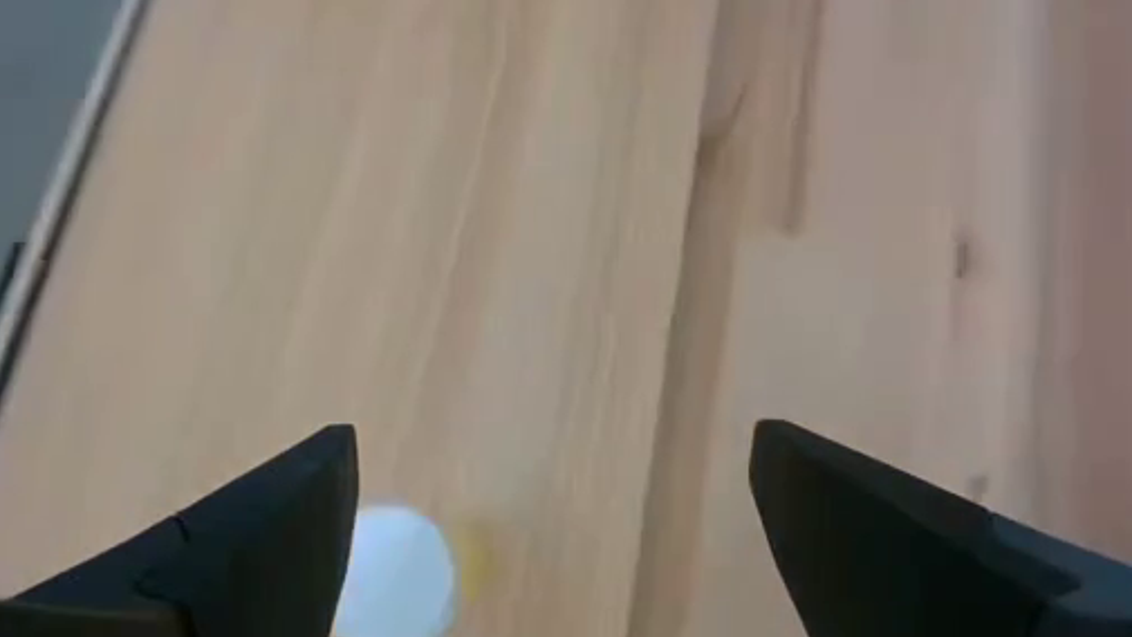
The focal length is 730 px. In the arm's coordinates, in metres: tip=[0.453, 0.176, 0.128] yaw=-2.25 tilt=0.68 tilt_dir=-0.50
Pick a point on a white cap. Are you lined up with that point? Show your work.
White cap: at (402, 584)
Spot straight below the gripper: (576, 507)
Gap right in the picture ≈ -0.030 m
Gap up in the picture ≈ -0.019 m
Picture right, in the arm's axes = (cos(yaw), sin(yaw)) = (cos(-2.25), sin(-2.25)) = (-0.628, -0.778)
Picture up, in the arm's axes = (-sin(yaw), cos(yaw)) = (0.778, -0.628)
Move = gap right · picture right + gap up · picture up = -0.030 · (-0.628, -0.778) + (-0.019) · (0.778, -0.628) = (0.004, 0.035) m
Goal = tip + move = (0.453, 0.176) + (0.004, 0.035) = (0.457, 0.211) m
Distance to move = √(0.004² + 0.035²) = 0.035 m
Lined up (within 0.02 m)? 0.035 ≥ 0.02, so no
